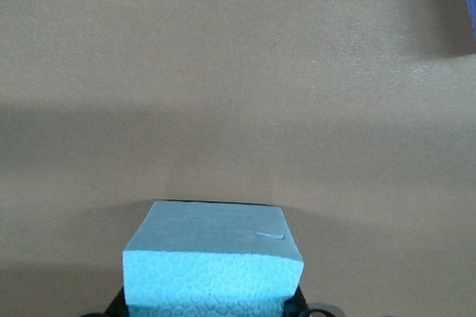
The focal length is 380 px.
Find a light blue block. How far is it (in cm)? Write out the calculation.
Location: (212, 270)
Endpoints: (124, 289), (294, 290)
Span in the image = √((294 − 124)² + (290 − 289)²) = 170 px
Actual span ≈ 5.7 cm
Depth = focal length × actual span / span in the image = 380 × 5.7 / 170 = 12.7 cm
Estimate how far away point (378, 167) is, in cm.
18.6
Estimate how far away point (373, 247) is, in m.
0.192
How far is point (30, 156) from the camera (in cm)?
18.0
